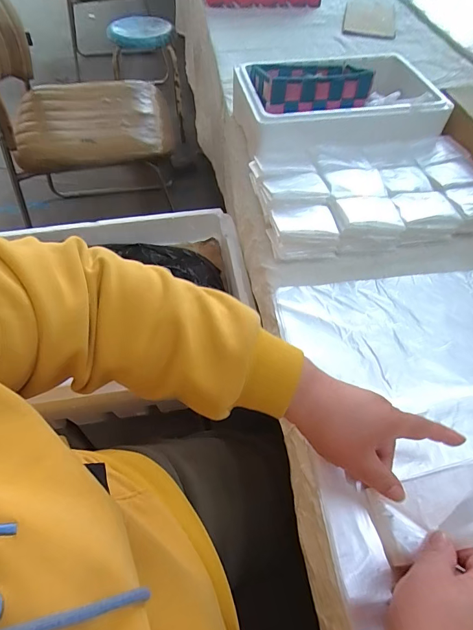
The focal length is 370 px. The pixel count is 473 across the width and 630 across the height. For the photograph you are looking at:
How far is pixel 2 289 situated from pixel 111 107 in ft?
3.422

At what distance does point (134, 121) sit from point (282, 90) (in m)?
0.579

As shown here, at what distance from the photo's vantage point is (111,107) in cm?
106.7

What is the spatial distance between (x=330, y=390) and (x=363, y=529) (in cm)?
13.7

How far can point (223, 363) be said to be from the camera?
290 mm

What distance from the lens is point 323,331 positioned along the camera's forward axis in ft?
1.465

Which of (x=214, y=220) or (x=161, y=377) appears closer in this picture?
(x=161, y=377)

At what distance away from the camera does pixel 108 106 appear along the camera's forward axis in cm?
107.1

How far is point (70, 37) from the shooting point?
1.896 meters

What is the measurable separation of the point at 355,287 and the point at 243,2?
96.2 cm

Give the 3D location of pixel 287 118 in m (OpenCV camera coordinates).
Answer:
(0.075, -0.293, 0.568)

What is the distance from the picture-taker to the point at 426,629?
9.04 inches

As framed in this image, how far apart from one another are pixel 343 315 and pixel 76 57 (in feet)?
7.019

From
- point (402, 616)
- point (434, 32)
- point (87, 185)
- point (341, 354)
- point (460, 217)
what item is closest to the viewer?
point (402, 616)

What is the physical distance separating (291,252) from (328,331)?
0.125 meters

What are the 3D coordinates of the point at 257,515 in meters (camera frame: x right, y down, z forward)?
(0.027, 0.265, 0.479)

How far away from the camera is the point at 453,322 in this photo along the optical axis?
45.8 cm

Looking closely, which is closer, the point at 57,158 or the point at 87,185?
the point at 57,158

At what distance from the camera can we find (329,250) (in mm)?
519

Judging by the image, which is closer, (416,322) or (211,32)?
(416,322)

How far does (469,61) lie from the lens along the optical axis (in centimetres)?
86.2

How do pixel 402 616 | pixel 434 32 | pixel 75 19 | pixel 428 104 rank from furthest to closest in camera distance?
pixel 75 19, pixel 434 32, pixel 428 104, pixel 402 616

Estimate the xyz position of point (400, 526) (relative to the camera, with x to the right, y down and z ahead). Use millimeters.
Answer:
(141, 184, 319)
